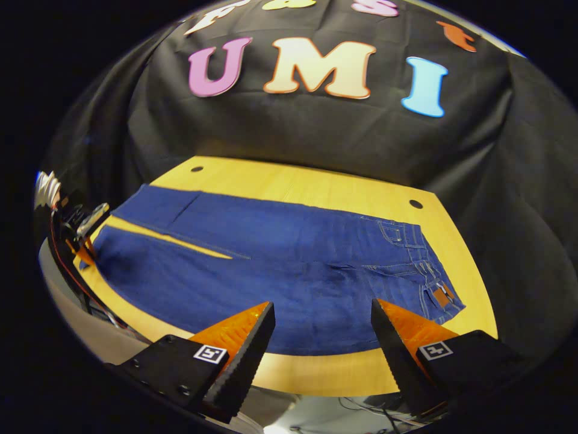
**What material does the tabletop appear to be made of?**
Light-coloured wood

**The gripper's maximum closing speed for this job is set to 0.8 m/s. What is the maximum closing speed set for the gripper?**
0.8 m/s

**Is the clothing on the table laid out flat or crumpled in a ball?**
It is laid out flat.

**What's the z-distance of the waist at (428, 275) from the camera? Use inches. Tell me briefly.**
The depth is 10.7 inches.

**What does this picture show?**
A pair of blue jeans lies on a yellow wooden table in front of a black cloth with colourful letters, with a gripper's two fingers in the foreground.

